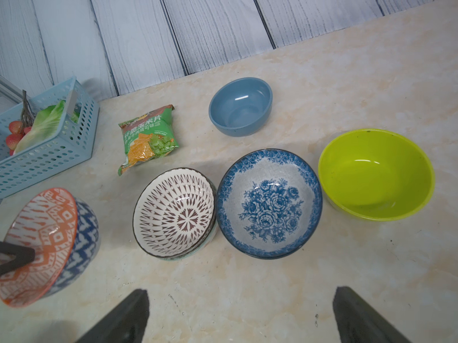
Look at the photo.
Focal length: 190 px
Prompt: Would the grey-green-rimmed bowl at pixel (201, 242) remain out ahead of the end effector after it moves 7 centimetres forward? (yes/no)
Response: Yes.

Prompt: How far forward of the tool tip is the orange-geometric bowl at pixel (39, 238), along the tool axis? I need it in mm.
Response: Roughly 117 millimetres.

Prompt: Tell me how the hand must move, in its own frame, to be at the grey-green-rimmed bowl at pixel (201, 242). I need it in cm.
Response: The gripper should go 4.5 centimetres to the left, 7.5 centimetres down and 10.8 centimetres forward.

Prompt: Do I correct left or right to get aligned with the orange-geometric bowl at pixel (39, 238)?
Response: Easy: left.

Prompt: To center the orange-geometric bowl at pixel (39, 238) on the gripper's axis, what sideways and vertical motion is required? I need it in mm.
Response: Aligning the claw with the orange-geometric bowl at pixel (39, 238) in the tool frame takes 246 millimetres to the left and 78 millimetres down.

